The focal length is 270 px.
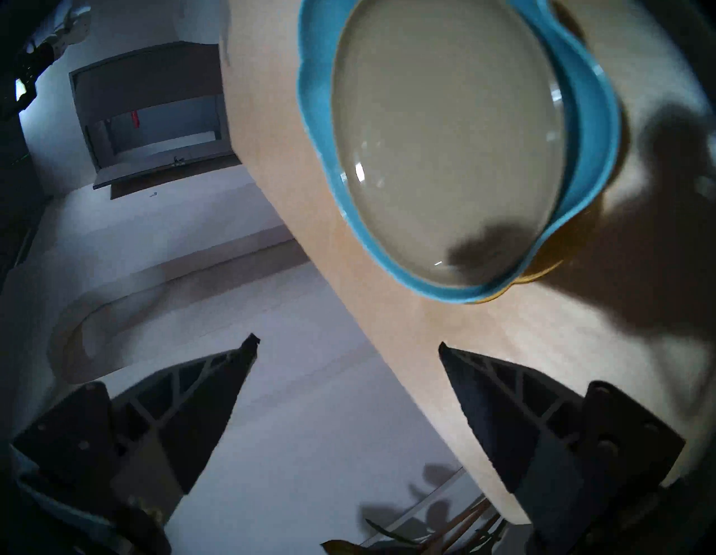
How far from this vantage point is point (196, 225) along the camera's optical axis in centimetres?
223.4

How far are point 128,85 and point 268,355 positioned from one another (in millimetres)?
3766

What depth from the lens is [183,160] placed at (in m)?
3.150

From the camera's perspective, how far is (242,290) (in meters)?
2.001

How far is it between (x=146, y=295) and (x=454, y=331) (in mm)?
2338

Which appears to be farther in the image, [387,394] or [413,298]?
[387,394]

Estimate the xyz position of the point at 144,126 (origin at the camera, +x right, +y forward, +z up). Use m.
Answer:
(-3.856, 4.338, 2.783)

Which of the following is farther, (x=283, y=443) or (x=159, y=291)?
(x=159, y=291)

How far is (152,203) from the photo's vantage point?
110.82 inches

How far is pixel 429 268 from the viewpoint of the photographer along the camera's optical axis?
22.3 centimetres

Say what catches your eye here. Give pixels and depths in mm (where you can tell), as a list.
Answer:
- amber plate (542, 271): 171 mm
- blue plate (592, 127)
- beige plate (445, 147)

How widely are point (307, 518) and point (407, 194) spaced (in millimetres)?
1458

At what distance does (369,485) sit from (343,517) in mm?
188

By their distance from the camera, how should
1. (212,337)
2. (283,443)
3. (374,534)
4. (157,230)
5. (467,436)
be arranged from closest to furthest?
(467,436)
(374,534)
(283,443)
(212,337)
(157,230)

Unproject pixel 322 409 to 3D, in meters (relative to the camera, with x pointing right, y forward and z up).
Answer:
(-0.159, 1.431, -0.725)

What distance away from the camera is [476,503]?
978 millimetres

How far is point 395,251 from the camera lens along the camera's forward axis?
246 millimetres

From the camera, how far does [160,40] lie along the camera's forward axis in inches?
97.84
